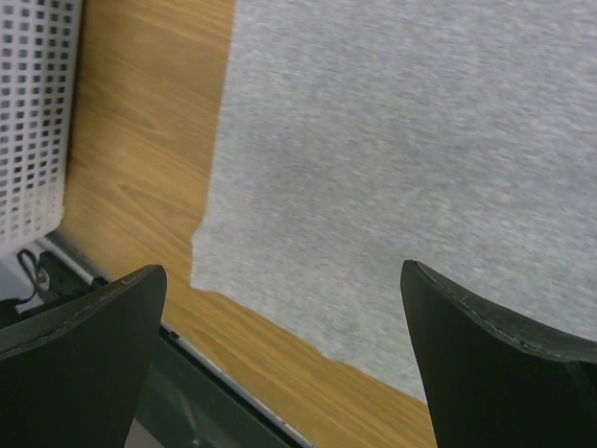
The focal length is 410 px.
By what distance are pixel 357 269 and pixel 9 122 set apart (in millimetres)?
313

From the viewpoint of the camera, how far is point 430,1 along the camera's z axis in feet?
0.722

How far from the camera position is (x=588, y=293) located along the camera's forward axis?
0.697ft

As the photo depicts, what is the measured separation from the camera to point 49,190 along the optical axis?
16.37 inches

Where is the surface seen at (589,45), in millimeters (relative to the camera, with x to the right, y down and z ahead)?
(135, -83, 189)

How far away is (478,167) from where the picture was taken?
226mm

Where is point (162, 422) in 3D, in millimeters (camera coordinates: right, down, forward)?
(-147, 215, 445)

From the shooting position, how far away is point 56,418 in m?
0.083

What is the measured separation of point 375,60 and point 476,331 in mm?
196

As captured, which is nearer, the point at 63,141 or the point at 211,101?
the point at 211,101

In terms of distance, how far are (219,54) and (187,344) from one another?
26.3 cm

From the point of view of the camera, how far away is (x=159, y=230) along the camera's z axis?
0.381 metres

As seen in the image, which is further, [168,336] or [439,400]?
[168,336]

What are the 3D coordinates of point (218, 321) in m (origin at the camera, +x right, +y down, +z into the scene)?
(-0.071, 0.086, 0.365)

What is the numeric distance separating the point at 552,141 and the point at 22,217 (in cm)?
44.4

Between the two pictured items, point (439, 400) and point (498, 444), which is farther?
point (439, 400)

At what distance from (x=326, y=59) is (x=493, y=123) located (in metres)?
0.108

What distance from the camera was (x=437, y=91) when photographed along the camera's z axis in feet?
0.748

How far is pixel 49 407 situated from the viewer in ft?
0.263

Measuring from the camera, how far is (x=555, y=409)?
61mm

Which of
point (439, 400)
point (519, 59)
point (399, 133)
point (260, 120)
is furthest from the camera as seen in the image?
point (260, 120)

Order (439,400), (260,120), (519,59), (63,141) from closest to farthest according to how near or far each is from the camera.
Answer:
1. (439,400)
2. (519,59)
3. (260,120)
4. (63,141)

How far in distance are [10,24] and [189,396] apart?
358 millimetres
